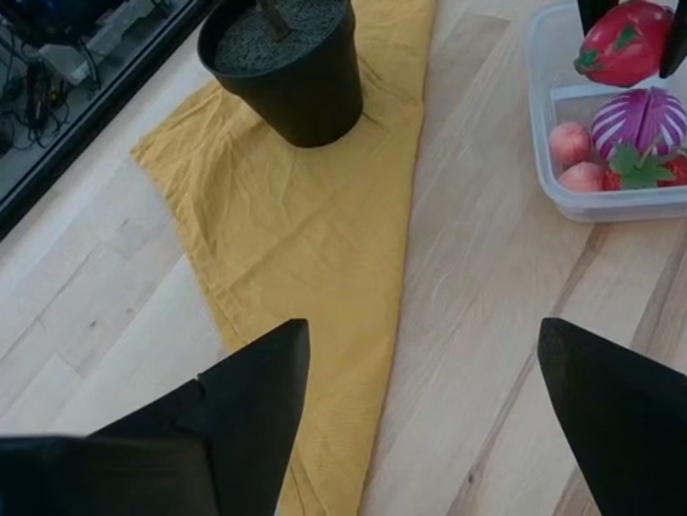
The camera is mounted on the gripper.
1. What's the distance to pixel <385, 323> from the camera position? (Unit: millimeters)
302
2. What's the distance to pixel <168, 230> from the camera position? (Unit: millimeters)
417
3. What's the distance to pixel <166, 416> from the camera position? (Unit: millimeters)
64
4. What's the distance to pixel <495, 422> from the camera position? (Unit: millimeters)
258
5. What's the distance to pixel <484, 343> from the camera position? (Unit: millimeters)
281
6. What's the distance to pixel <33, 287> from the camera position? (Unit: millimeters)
439
